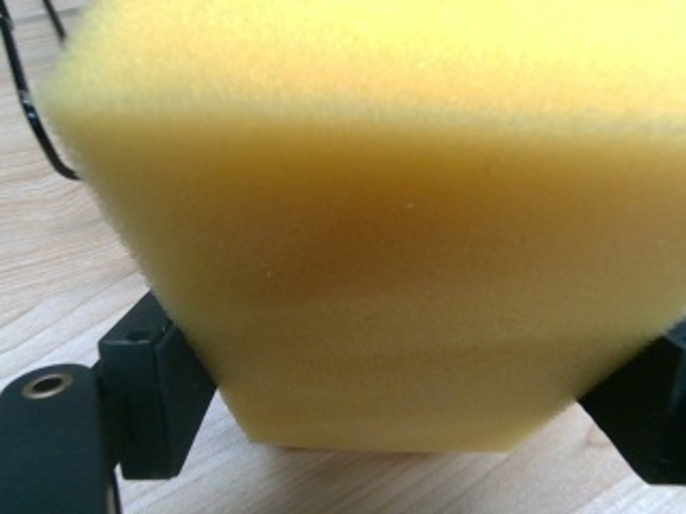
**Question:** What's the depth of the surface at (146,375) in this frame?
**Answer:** 6.6 cm

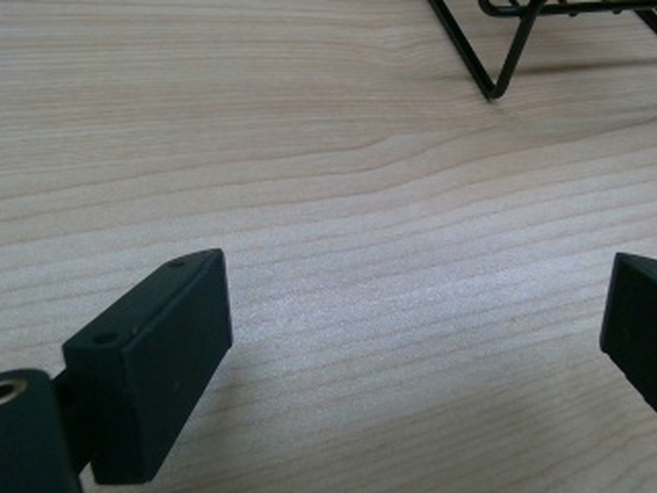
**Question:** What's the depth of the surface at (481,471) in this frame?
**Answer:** 9.8 cm

